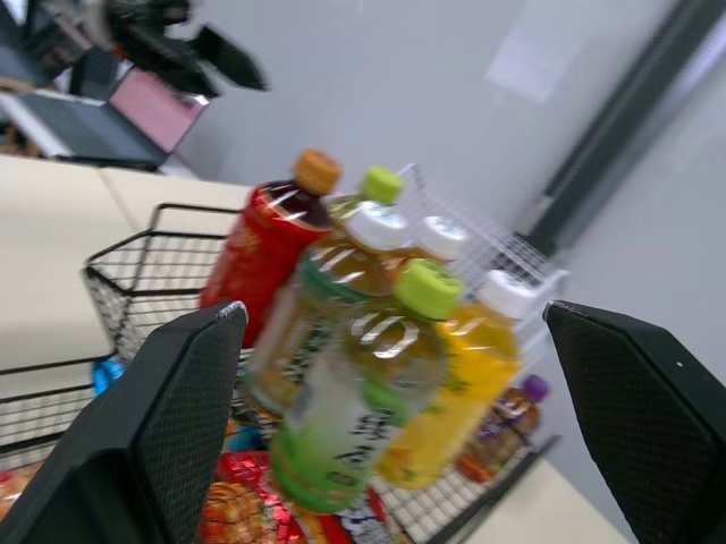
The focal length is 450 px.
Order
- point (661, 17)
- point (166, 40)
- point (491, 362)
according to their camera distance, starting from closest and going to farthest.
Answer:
point (491, 362) < point (166, 40) < point (661, 17)

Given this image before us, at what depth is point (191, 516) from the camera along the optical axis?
7.1cm

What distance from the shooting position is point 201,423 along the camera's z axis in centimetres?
7.5

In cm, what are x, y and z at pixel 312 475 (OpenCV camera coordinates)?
(-2.9, 10.7, 23.4)

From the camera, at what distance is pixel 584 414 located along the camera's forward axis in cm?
8.7

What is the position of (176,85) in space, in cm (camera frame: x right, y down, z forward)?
(-13.1, -13.0, 29.9)

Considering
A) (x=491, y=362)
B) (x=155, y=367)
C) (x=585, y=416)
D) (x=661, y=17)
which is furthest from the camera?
(x=661, y=17)

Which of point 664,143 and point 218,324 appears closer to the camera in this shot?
point 218,324

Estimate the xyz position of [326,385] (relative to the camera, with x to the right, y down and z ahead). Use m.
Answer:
(-0.020, 0.056, 0.222)

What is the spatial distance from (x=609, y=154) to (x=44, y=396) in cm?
80.0

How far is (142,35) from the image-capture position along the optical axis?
294mm

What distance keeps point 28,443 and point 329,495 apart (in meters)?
0.261

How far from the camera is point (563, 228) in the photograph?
29.72 inches

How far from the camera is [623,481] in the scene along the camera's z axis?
75mm

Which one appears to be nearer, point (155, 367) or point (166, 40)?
point (155, 367)

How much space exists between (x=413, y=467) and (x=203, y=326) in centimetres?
24.4

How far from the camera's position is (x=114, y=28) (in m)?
0.300

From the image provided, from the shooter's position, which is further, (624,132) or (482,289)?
(624,132)

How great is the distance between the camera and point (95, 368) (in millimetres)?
338

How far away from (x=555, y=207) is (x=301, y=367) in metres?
0.632

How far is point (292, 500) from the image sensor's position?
247 millimetres

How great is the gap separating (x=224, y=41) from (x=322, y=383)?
0.933ft

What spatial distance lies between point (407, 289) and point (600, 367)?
0.418 ft
